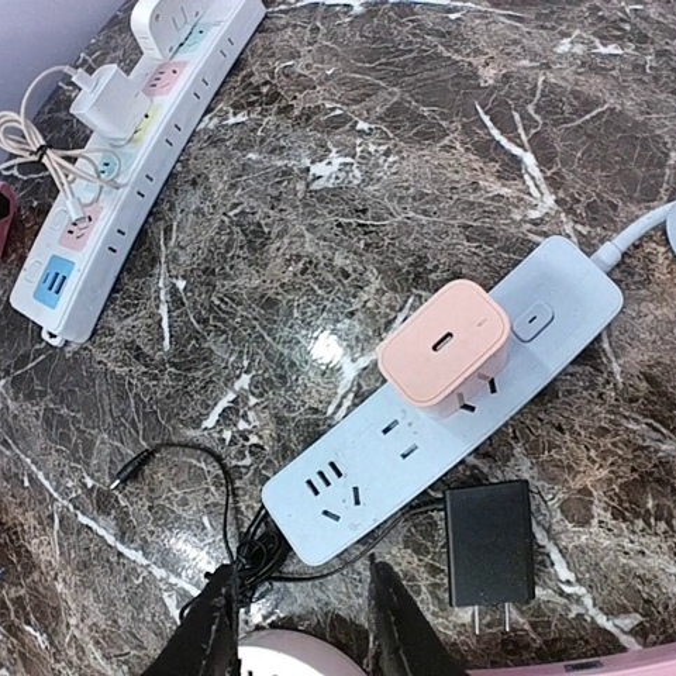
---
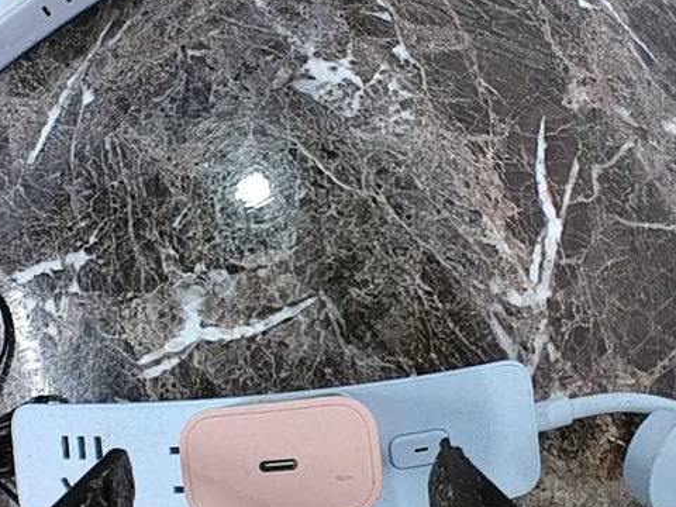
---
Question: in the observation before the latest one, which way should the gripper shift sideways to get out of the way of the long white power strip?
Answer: right

